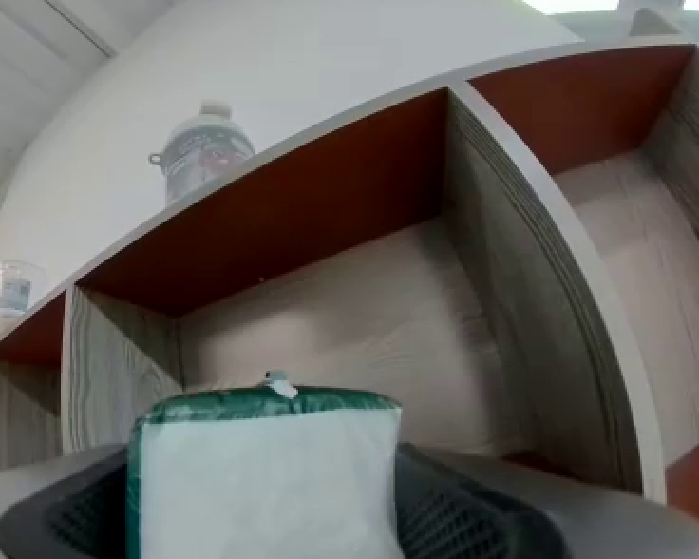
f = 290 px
shallower of the point at [517, 305] and the point at [297, 251]: the point at [517, 305]
the point at [365, 305] depth: 10.0 inches
est. distance the point at [458, 172] to the point at [297, 251]: 5.5 inches
real distance the point at [447, 139] to the point at [162, 183]: 16.6 inches
the point at [447, 139] depth estimate: 7.2 inches
distance from camera to the point at [458, 172]: 7.4 inches
3D distance between the point at [365, 305] and the point at [437, 132]: 5.7 inches
